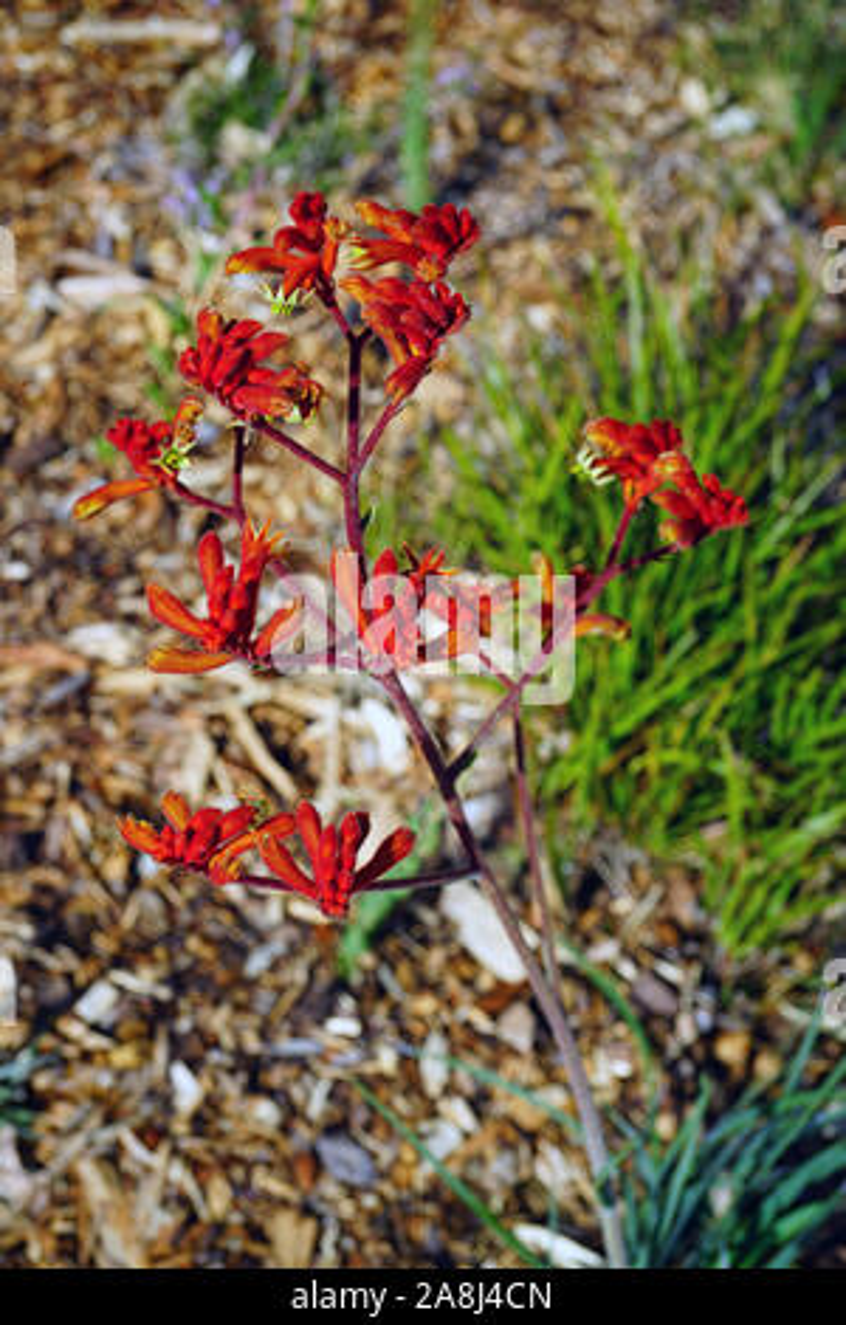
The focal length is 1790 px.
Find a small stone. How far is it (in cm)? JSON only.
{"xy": [480, 931], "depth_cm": 89.1}
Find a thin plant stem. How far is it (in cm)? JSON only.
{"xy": [528, 968], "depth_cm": 63.1}
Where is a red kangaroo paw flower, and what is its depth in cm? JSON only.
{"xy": [661, 477], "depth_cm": 56.9}
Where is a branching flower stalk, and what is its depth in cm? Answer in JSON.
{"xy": [382, 582], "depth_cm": 55.6}
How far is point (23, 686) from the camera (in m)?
0.928
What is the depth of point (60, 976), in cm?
84.3
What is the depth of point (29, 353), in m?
1.043
